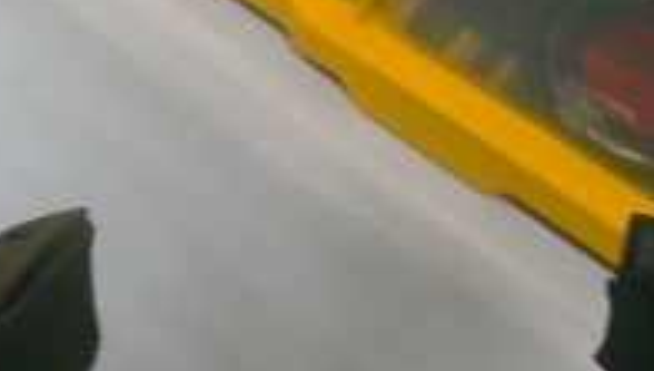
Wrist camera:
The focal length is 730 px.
point 75,205 depth - 20.8 centimetres.
point 338,355 z distance from camera - 19.8 centimetres.
line length point 338,355 to point 75,205 - 8.8 centimetres.
